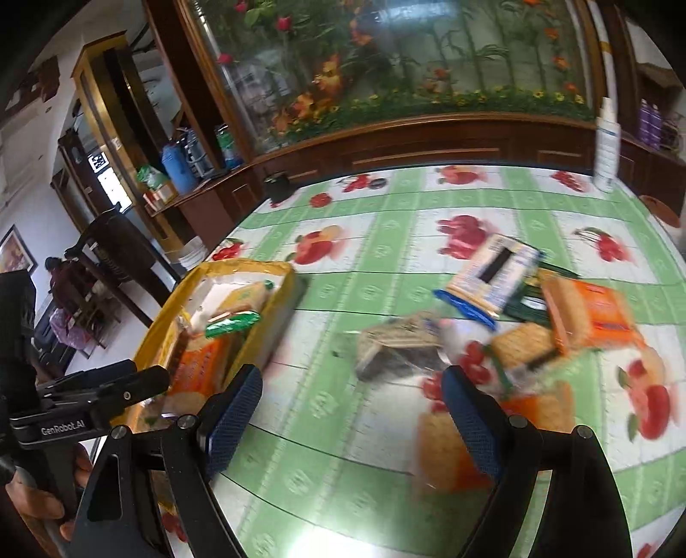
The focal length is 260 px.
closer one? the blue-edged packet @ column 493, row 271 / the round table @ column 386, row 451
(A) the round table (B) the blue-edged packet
A
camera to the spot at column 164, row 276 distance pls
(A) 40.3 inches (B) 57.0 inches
A
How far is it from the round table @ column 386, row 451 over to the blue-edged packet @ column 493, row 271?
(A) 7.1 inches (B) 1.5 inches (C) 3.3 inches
A
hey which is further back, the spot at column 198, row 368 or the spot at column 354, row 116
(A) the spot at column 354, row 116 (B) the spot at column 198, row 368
A
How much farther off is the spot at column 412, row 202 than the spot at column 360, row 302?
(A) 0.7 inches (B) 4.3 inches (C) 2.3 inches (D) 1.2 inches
B
